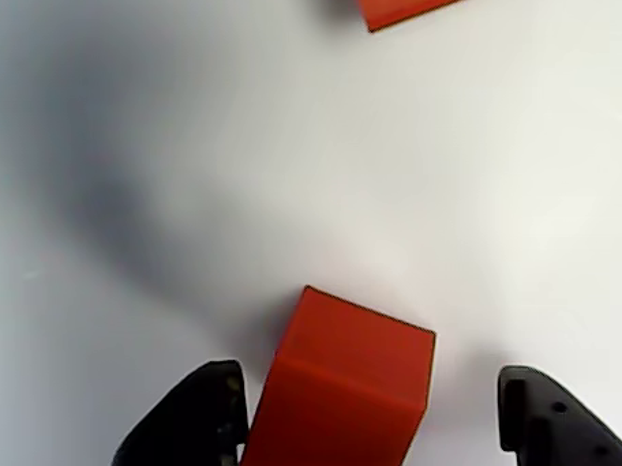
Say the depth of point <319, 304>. The estimated depth of point <319, 304> from the camera is 0.104 m.
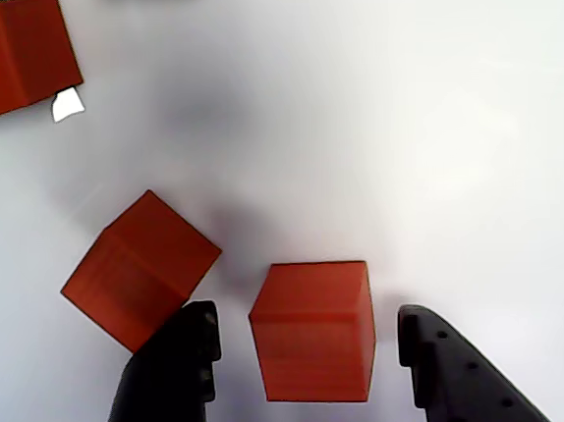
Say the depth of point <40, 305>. The estimated depth of point <40, 305> from the camera is 0.141 m.
